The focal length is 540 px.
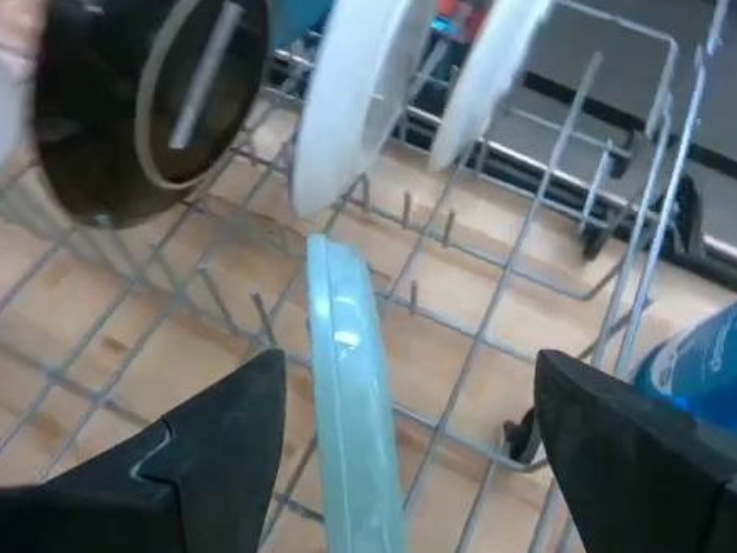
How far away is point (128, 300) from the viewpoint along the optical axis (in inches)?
16.06

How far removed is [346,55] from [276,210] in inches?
8.61

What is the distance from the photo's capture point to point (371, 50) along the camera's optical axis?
0.251m

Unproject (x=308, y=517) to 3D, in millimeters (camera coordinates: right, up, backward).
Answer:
(-36, -145, -325)

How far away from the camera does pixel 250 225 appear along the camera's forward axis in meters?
0.438

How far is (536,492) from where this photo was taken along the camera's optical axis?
350 mm

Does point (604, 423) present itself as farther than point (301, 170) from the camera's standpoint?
No

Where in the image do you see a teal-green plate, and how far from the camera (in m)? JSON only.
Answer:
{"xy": [356, 425], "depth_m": 0.150}

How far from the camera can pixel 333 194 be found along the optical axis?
31.9 centimetres

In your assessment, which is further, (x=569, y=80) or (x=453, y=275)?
(x=569, y=80)

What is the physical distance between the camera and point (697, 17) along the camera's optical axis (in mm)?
1869

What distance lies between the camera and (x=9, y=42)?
0.528 meters

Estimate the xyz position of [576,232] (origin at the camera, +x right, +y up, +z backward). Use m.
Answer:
(0.171, 0.036, -0.441)

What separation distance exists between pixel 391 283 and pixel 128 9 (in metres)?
0.251

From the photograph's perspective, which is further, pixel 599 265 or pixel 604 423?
pixel 599 265

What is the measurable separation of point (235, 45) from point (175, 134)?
6.6cm

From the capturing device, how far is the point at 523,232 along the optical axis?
0.401m
